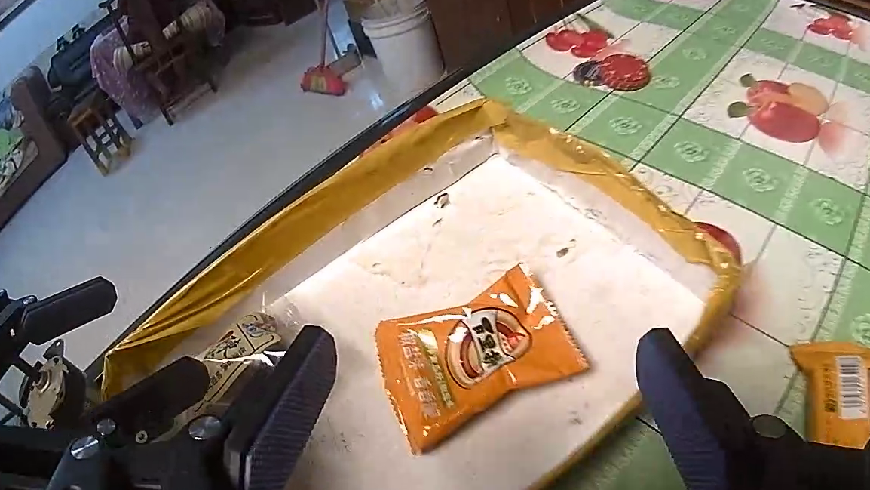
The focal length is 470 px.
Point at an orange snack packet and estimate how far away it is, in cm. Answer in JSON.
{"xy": [448, 365], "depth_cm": 19.3}
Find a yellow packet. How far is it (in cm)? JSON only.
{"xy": [833, 368], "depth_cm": 14.4}
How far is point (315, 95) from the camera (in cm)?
216.1
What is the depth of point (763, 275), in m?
0.20
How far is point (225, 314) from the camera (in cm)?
23.9
